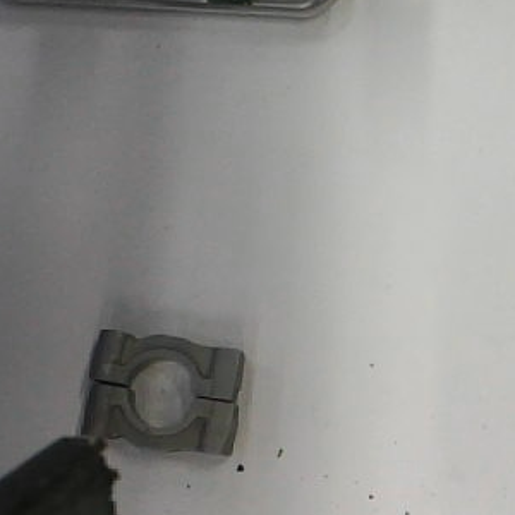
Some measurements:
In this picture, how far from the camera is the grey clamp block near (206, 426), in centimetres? 29.5 centimetres
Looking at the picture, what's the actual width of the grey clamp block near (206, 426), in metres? 0.050 metres
